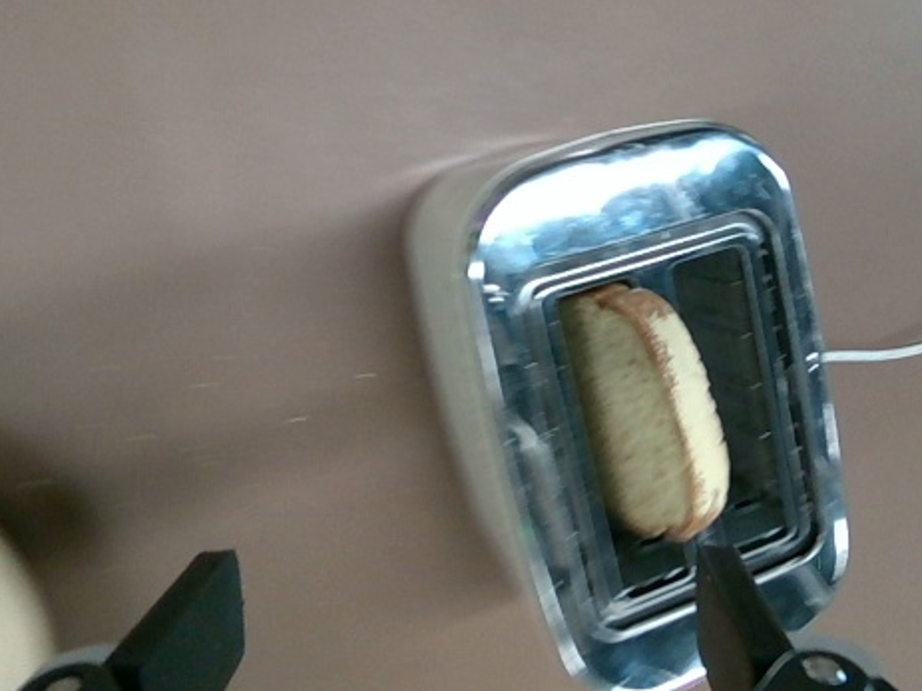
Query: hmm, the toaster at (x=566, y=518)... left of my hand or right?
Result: right
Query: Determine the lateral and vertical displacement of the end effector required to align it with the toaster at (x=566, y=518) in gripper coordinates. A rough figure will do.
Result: Shift 1 inch right and 2 inches down.
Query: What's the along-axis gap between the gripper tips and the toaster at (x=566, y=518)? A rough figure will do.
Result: Around 6 inches forward.
